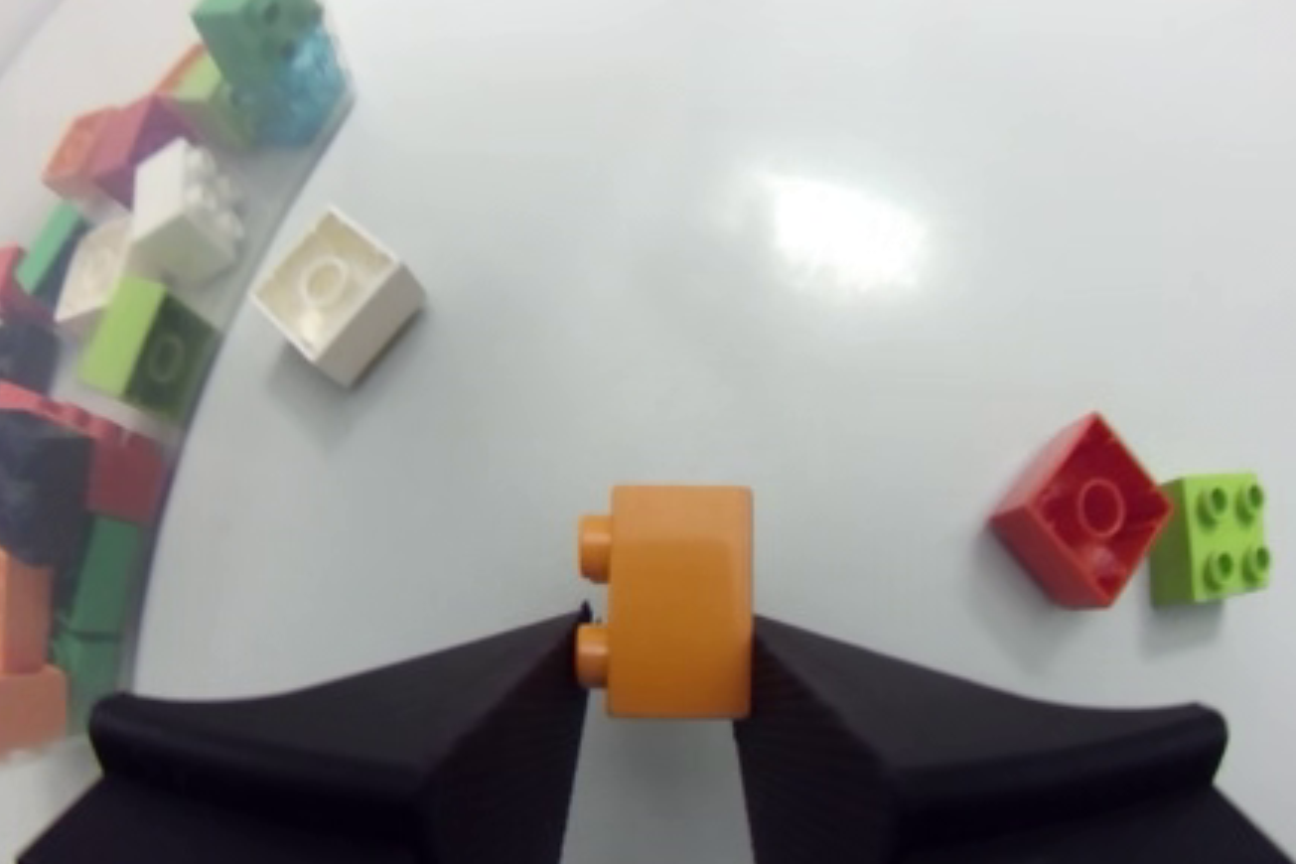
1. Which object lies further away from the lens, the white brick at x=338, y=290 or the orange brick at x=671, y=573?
white brick
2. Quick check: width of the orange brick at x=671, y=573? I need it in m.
0.021
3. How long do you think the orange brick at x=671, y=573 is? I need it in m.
0.033
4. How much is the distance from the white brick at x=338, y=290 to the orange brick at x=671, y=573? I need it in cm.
10.9
